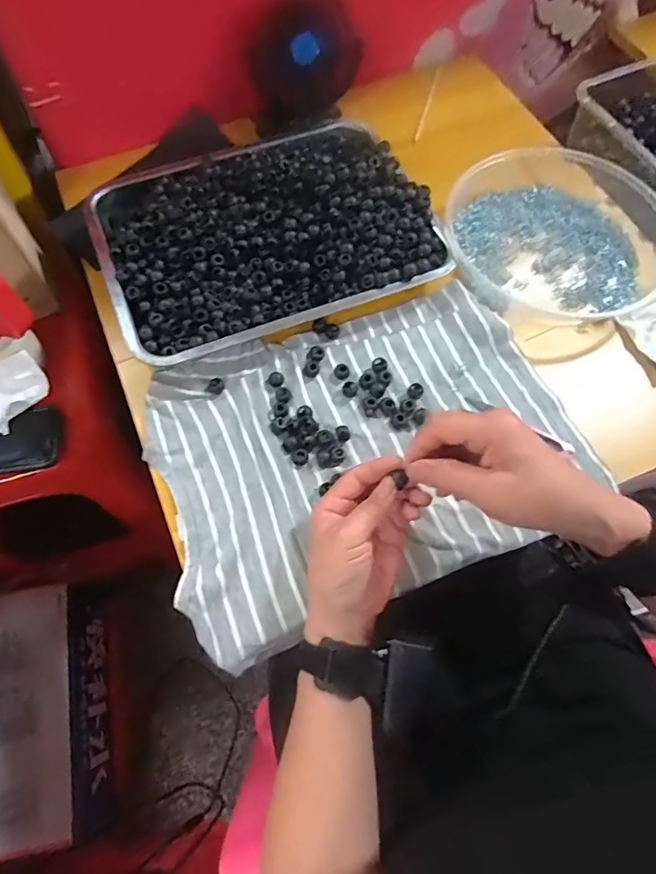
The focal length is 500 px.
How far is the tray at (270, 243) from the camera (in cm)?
52.7
